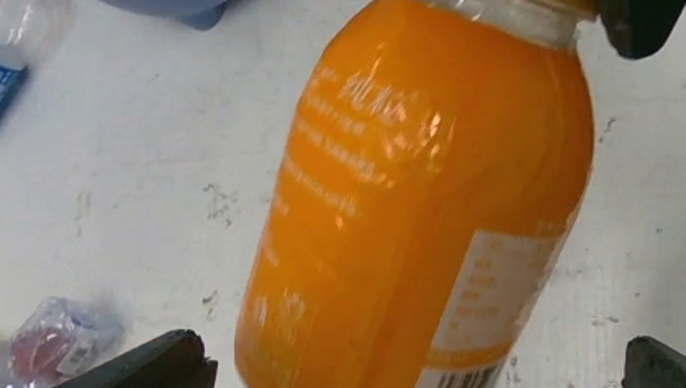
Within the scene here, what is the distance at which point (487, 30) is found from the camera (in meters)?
0.12

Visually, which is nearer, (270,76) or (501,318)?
(501,318)

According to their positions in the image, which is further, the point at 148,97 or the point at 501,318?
the point at 148,97

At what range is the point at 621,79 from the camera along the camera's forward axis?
371 mm

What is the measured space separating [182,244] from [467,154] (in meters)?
0.43

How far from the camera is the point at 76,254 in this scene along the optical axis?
0.58 m

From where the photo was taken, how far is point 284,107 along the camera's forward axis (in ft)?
1.63

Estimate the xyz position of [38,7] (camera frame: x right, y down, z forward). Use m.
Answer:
(-0.247, -0.151, 0.637)

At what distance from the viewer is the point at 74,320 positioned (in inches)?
20.37

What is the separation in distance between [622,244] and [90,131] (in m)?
0.43

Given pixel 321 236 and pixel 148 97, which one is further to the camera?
pixel 148 97

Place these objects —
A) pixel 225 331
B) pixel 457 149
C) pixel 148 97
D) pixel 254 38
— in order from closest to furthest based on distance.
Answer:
pixel 457 149 → pixel 225 331 → pixel 254 38 → pixel 148 97

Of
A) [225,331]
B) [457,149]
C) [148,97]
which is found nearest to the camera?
[457,149]

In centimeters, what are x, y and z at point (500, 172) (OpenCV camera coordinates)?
(2.7, -0.4, 12.0)

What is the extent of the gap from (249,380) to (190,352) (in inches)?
0.55

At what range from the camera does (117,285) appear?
0.55 m

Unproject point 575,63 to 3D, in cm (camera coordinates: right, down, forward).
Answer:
(4.3, -2.4, 13.1)

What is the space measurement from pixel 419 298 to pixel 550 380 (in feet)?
0.86

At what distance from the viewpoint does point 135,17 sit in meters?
0.60

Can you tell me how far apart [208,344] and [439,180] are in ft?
1.31

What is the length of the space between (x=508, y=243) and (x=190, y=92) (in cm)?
45.3

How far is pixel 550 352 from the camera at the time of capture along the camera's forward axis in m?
0.36

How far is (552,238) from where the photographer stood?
13.0 centimetres
